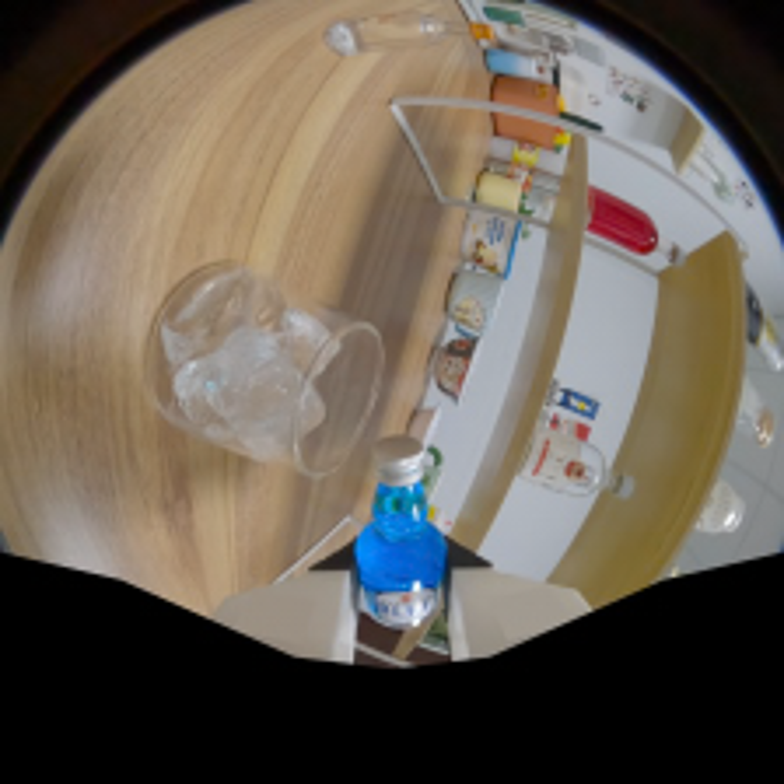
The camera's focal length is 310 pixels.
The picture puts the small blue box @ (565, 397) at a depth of 177.1cm.
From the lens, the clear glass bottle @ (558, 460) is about 16.8cm away.
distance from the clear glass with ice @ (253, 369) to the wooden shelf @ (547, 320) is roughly 15.3cm
